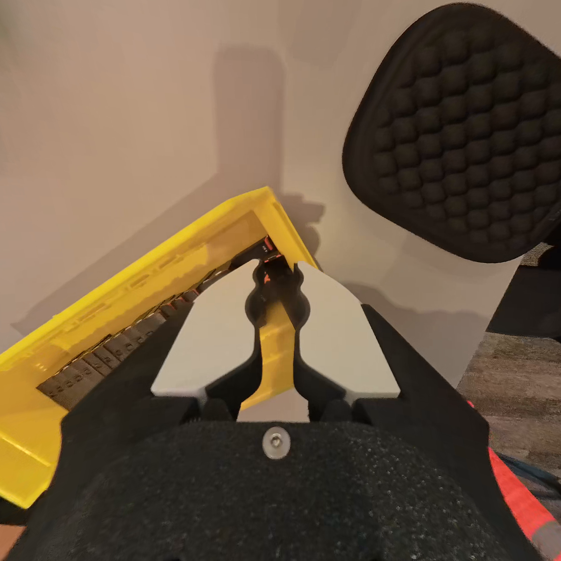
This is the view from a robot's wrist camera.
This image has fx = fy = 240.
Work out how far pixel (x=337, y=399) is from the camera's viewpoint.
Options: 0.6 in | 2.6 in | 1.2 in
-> 2.6 in
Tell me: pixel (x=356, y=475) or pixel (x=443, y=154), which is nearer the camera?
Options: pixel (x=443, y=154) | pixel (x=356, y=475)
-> pixel (x=356, y=475)
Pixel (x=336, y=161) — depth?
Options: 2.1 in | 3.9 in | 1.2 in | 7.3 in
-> 7.3 in
